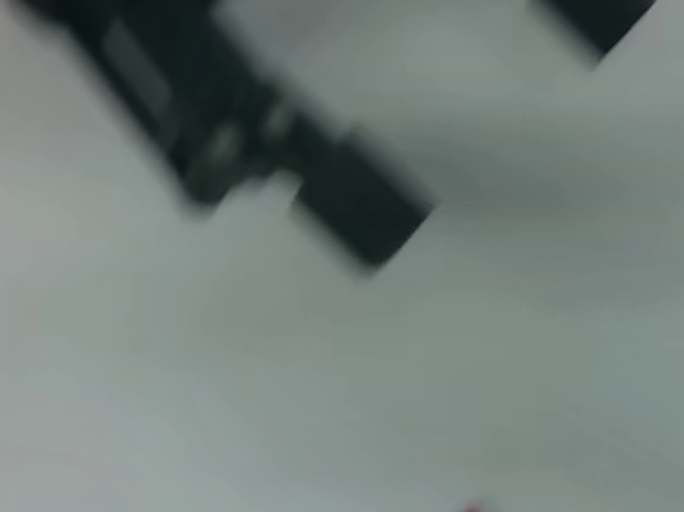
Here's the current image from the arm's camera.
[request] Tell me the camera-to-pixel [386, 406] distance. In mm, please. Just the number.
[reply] 315
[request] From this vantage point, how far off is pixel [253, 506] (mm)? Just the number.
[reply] 302
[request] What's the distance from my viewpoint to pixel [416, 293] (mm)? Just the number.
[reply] 331
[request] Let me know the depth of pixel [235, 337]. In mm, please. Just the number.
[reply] 325
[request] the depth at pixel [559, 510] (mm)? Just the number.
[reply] 300
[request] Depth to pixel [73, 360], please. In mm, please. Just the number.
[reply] 322
